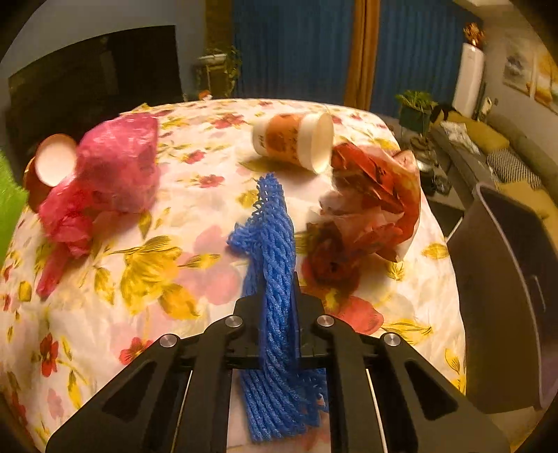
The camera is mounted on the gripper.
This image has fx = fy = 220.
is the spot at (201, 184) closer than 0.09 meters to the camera No
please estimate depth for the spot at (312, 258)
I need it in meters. Looks like 0.141 meters.
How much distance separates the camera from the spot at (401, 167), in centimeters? It's about 9.6 centimeters away.
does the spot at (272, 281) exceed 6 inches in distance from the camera No
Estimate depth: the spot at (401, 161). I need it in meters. It's roughly 0.099 meters from the lens.
